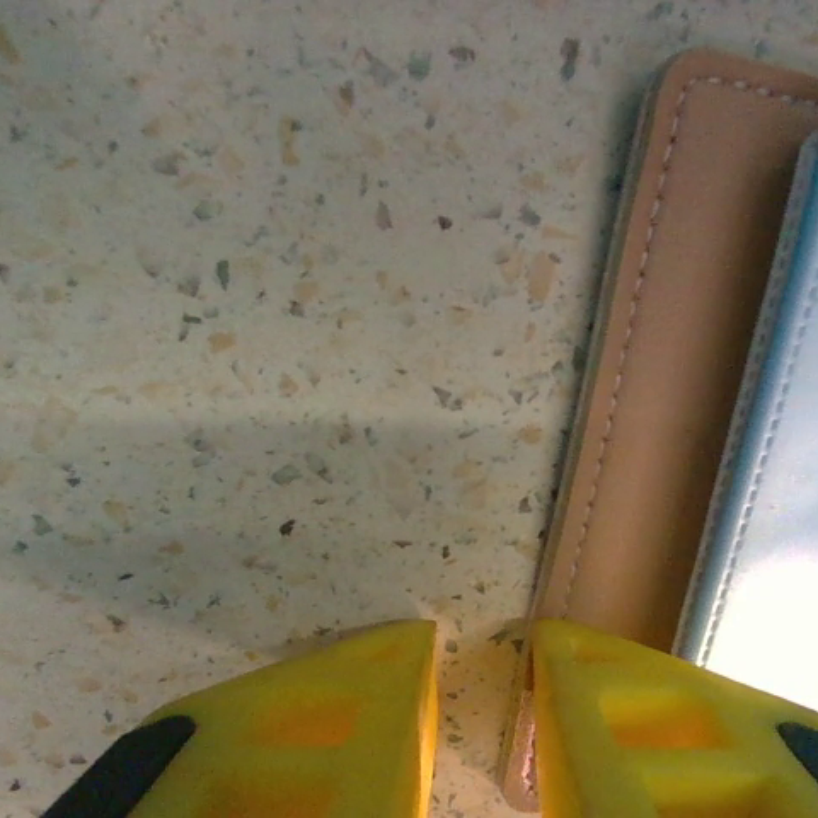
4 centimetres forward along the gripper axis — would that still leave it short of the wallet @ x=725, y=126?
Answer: no
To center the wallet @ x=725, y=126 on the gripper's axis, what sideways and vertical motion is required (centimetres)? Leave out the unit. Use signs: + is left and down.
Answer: (-2.7, -6.7)
